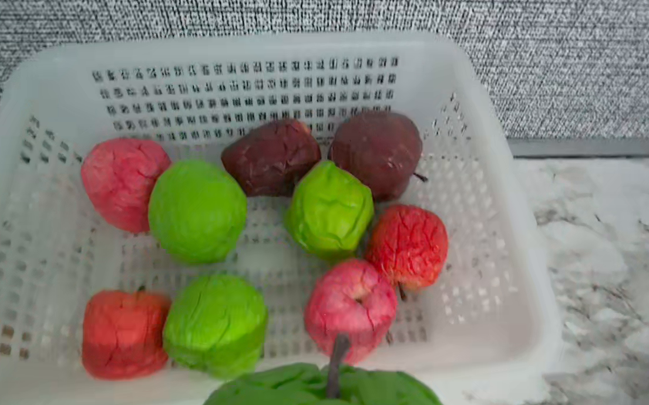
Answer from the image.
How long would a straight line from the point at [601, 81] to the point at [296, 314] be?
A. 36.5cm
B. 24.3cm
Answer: A. 36.5cm
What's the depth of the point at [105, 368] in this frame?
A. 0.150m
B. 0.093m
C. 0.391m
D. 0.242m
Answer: D. 0.242m
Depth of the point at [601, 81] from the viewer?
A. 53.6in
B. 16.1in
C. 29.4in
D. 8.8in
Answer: B. 16.1in
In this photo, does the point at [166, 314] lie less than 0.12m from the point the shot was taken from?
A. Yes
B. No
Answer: B. No
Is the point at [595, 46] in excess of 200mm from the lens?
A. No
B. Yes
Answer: B. Yes
